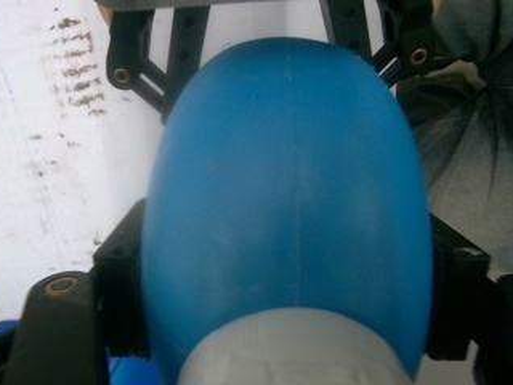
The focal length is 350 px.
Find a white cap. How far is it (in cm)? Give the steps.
Position in the image: (294, 345)
Edge pixels: (196, 346), (388, 346)
Span in pixels = 388 - 196 = 192 px
Physical span ≈ 3.2 cm
Depth = focal length * physical span / span in pixels = 350 * 3.2 / 192 = 5.8 cm
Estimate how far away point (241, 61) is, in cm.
7.8
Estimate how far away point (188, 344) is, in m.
0.067
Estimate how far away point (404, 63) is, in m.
0.101
